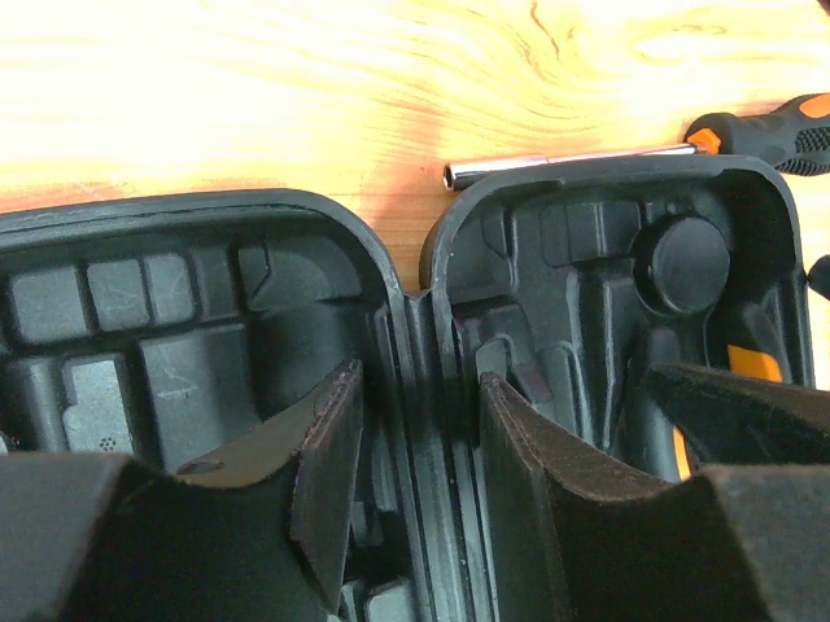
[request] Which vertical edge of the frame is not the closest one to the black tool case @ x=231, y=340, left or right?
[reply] right
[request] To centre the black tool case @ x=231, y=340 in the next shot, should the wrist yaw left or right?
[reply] left
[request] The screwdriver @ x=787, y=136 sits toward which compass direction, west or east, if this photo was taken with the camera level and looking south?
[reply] west
